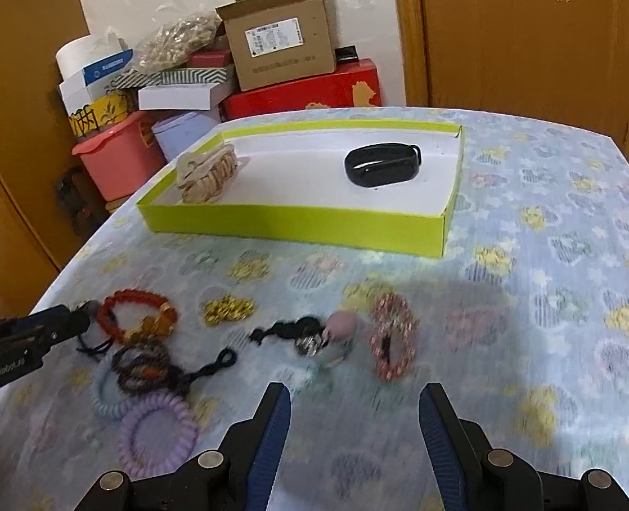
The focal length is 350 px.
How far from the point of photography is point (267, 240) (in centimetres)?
26.0

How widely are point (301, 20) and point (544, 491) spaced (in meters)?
0.905

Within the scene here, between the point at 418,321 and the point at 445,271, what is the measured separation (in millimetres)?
41

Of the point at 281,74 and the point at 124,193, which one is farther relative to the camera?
the point at 124,193

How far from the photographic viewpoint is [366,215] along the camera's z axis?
20.6cm

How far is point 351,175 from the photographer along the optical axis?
0.936 feet

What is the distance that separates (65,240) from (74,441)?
32.56 inches

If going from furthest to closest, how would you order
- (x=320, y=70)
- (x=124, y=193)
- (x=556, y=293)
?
(x=124, y=193) > (x=320, y=70) > (x=556, y=293)

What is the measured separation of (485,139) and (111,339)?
1.278 feet

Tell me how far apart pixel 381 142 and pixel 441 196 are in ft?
0.328

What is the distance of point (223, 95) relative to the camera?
797 millimetres

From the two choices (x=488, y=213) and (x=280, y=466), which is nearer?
(x=280, y=466)

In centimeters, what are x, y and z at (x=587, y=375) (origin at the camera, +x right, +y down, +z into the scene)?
(13.5, 5.5, 12.5)

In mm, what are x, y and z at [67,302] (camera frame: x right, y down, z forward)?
(-245, 35, 276)

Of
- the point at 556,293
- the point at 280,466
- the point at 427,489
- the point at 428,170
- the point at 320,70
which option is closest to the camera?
the point at 427,489

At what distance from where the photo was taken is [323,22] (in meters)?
0.704

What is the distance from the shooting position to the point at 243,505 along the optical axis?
0.060m

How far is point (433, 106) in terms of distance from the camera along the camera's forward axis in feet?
3.042

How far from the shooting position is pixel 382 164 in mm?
270

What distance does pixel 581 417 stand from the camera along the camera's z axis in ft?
0.365

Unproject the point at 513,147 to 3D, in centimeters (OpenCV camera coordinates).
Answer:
(19.9, -12.0, 30.4)

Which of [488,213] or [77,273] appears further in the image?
[77,273]

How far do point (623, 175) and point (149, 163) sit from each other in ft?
3.334
